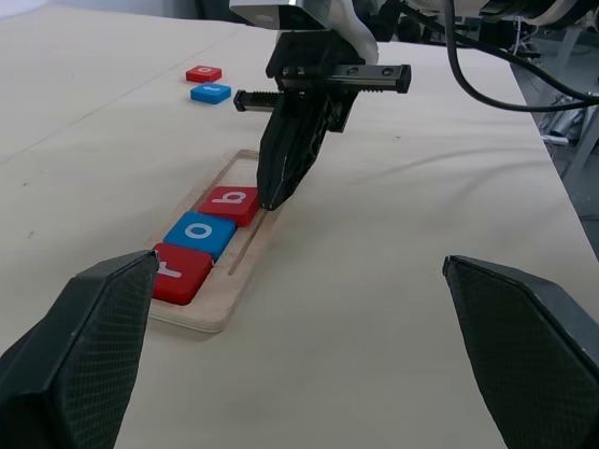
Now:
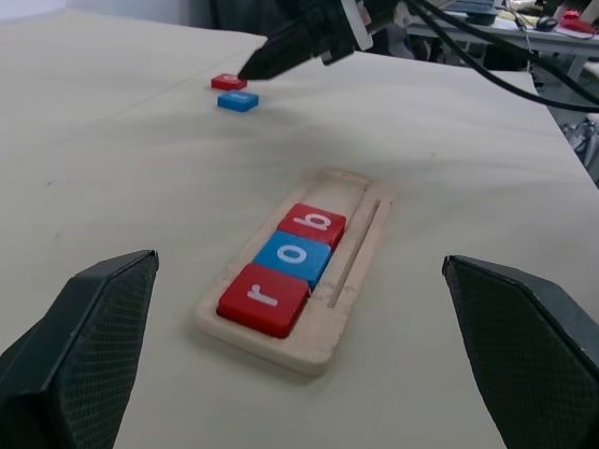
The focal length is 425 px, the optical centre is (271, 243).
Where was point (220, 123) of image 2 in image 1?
[191, 115]
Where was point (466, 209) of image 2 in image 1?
[417, 189]
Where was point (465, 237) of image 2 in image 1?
[411, 215]
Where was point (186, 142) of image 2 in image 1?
[156, 135]
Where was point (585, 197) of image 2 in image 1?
[538, 173]
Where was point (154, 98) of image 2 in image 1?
[129, 93]
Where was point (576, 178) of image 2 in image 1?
[534, 155]
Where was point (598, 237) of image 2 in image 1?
[542, 211]
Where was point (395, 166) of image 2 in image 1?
[355, 150]
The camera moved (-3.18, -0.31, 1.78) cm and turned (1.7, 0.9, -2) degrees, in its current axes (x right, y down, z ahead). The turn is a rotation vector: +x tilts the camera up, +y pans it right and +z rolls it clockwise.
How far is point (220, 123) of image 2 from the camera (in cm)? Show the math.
In image 1: (191, 115)
Lens distortion: small
Without the rotation = (191, 115) rotated by (-1.7, -0.9, 2) degrees = (189, 125)
Shift in x = 189 - 220 = -31 px
Pixels from centre = 189 - 271 = -82 px
Depth = (focal length * move right - pixels from centre * move ahead) / shift = (425 * (-3.18) - (-82) * 1.78) / (-31) = (-1351.5 - (-145.96)) / (-31) = -1205.54 / (-31) = 38.9 cm
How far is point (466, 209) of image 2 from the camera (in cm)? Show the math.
In image 1: (417, 189)
Lens distortion: small
Without the rotation = (417, 189) rotated by (-1.7, -0.9, 2) degrees = (411, 207)
Shift in x = 411 - 466 = -55 px
Pixels from centre = 411 - 271 = 140 px
Depth = (focal length * move right - pixels from centre * move ahead) / shift = (425 * (-3.18) - 140 * 1.78) / (-55) = (-1351.5 - 249.2) / (-55) = -1600.7 / (-55) = 29.1 cm
